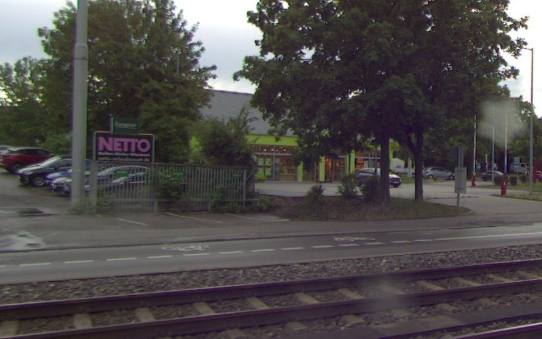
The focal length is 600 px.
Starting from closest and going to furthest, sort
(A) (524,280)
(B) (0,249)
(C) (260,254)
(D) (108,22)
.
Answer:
(A) (524,280)
(C) (260,254)
(B) (0,249)
(D) (108,22)

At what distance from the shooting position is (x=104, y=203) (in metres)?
23.5

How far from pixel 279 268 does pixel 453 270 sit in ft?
8.85

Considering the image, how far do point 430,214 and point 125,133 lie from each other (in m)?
12.1

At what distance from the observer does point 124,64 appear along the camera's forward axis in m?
37.8

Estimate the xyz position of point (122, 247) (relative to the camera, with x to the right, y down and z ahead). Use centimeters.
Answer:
(-310, 161, 1389)

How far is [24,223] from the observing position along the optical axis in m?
18.0

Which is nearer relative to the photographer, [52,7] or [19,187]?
[19,187]

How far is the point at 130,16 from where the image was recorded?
39566mm

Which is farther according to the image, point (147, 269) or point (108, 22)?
point (108, 22)

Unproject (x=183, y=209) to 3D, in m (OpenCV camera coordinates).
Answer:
(-3.16, 1.44, 23.64)

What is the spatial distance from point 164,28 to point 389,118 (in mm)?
21899

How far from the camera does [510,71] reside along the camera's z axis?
2306cm

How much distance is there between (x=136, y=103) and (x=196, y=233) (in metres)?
23.7

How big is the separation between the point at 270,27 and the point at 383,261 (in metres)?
11.3

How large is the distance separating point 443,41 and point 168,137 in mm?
18721

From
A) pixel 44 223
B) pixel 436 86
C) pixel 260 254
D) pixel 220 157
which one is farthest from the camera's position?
pixel 220 157

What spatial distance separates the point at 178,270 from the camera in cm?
896

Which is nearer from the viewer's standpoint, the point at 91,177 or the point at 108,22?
the point at 91,177

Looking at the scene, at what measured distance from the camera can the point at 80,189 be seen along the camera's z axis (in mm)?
23212

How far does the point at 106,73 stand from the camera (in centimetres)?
3994

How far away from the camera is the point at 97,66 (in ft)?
127

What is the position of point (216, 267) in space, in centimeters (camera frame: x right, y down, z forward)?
(-74, 136, 898)
